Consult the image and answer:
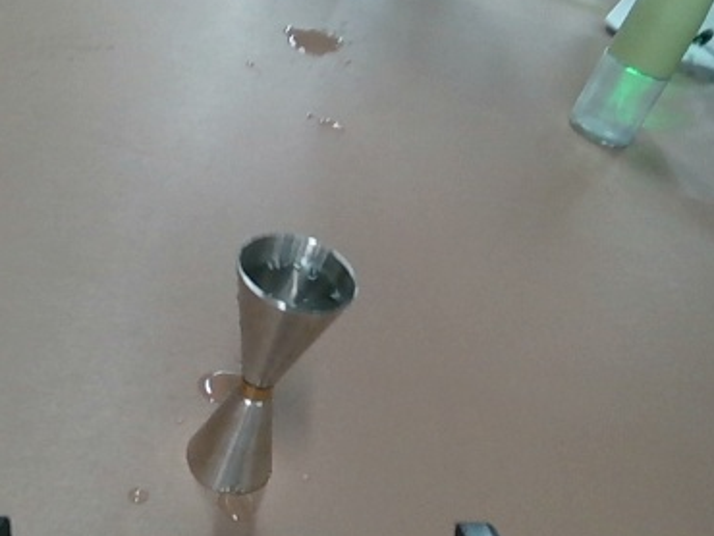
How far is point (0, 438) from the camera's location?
1.044 ft

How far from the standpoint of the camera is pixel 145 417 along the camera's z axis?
356 millimetres

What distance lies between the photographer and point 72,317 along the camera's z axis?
0.388 m

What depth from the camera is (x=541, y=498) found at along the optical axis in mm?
405

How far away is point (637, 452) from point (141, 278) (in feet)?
1.024

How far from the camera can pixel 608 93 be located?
2.717 ft

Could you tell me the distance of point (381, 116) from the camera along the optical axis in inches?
28.47

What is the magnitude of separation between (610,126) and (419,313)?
0.449 m

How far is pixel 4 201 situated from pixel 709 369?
1.624 feet

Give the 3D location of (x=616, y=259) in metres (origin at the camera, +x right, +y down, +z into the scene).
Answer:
(0.214, -0.007, 0.646)

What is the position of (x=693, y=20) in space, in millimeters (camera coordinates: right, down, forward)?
(328, -243, 770)

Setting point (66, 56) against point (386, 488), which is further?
point (66, 56)

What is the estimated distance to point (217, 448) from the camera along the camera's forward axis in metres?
0.343

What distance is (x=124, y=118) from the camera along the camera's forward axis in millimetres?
565

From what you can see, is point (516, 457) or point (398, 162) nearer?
point (516, 457)

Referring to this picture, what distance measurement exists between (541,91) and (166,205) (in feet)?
1.887

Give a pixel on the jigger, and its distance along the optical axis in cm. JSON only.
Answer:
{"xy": [271, 365], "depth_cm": 30.2}

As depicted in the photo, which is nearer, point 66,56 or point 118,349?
point 118,349
